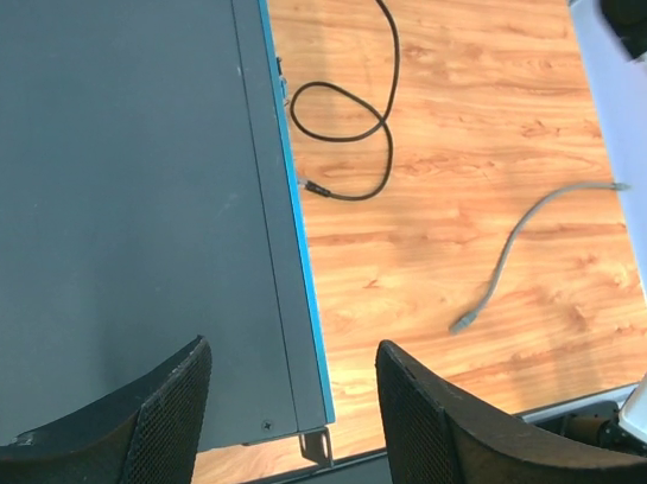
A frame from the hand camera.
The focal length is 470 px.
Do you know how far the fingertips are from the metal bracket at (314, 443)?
10.7 cm

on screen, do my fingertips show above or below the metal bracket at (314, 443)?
above

